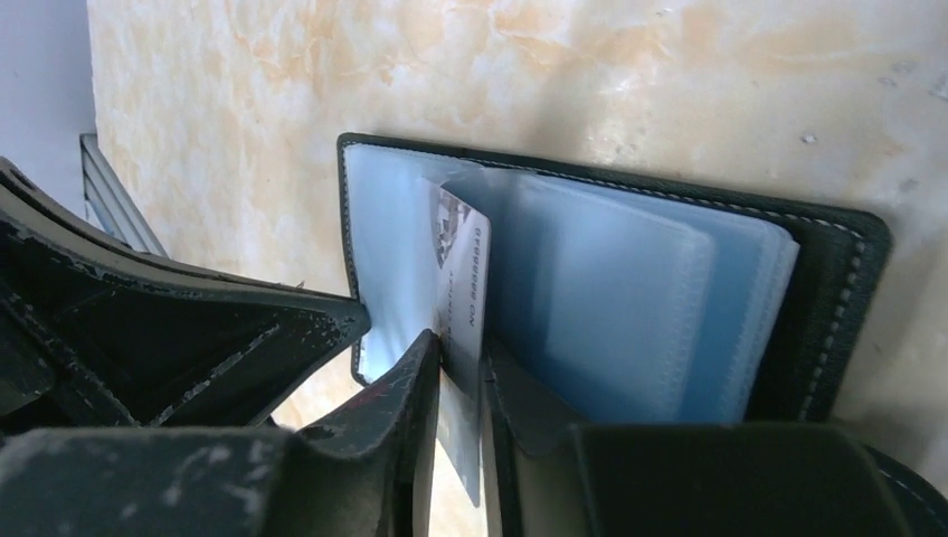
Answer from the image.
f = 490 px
the light blue credit card seen at x=462, y=280 distance from fingertips: 25 mm
